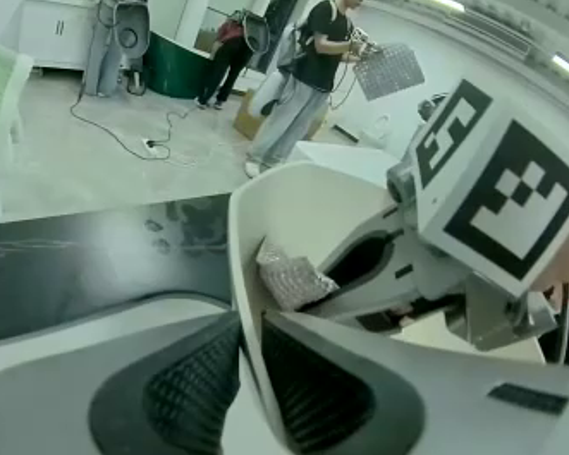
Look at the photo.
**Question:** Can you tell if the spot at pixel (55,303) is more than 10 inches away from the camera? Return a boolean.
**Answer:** false

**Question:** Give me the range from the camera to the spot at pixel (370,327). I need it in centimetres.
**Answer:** Maybe 15.8 centimetres.

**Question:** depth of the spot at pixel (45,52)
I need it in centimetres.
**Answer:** It's roughly 131.2 centimetres from the lens.

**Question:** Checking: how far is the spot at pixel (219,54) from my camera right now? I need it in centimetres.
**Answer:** It's about 223.5 centimetres away.

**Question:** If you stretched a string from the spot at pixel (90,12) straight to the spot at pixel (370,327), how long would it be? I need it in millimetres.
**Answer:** Around 2730 millimetres, point to point.

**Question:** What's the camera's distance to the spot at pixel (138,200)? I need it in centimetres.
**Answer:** I'd estimate 123.4 centimetres.

